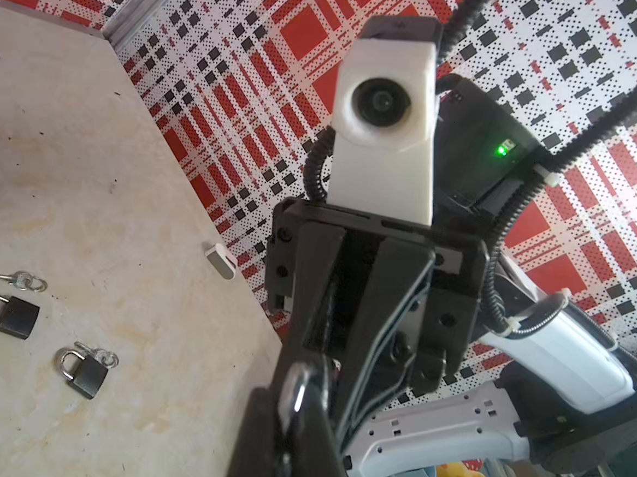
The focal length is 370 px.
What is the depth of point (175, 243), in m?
0.611
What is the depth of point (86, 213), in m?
0.493
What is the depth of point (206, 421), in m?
0.487
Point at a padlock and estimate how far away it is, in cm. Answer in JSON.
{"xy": [17, 317], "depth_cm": 35.5}
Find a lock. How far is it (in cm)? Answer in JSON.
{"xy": [98, 361], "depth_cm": 40.3}
